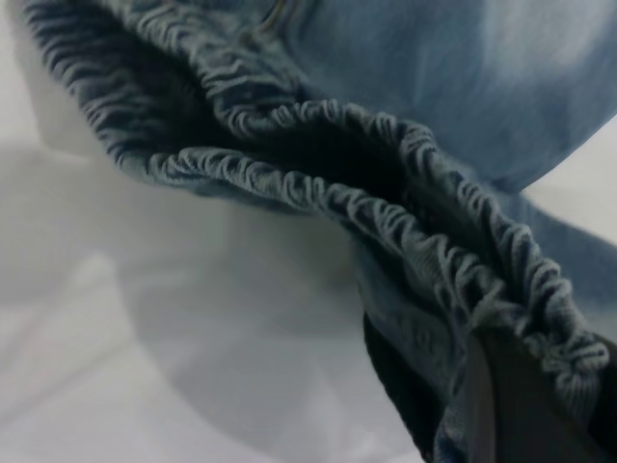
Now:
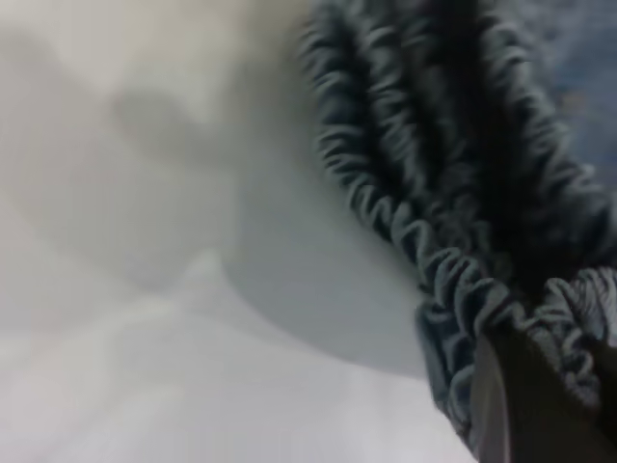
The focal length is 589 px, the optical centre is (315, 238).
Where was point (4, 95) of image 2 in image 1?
out of view
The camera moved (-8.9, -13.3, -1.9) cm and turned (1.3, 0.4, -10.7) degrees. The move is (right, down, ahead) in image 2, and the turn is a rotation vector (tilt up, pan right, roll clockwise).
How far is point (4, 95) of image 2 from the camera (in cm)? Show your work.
Match in image 1: out of view, so can't triangulate
Estimated depth: about 15.4 cm
